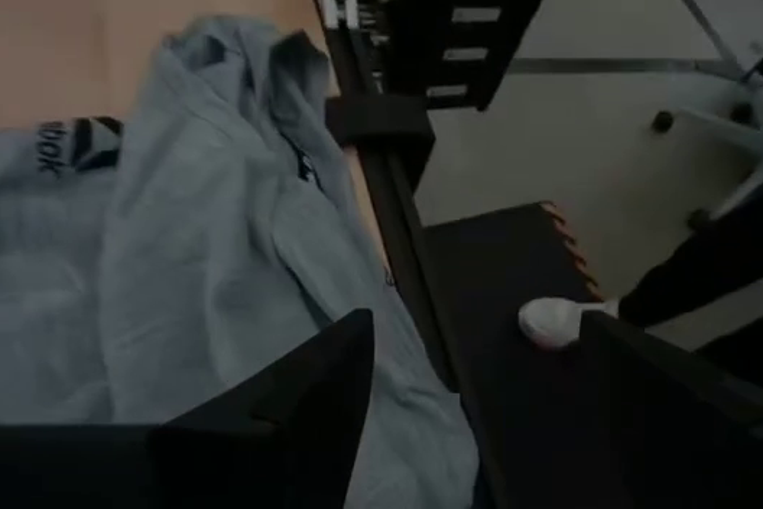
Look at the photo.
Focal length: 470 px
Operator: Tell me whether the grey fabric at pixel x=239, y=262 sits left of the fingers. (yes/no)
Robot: yes
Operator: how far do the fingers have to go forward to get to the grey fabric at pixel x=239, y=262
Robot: 58 mm
